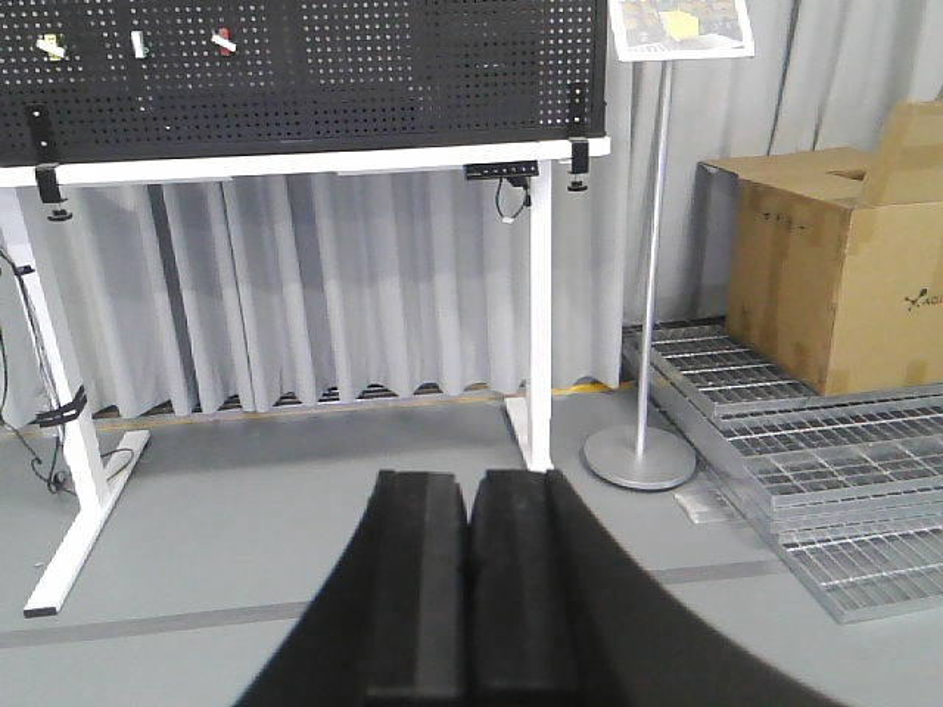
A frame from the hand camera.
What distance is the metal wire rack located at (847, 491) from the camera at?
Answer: Approximately 1.482 meters
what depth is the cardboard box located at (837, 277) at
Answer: Approximately 1.577 meters
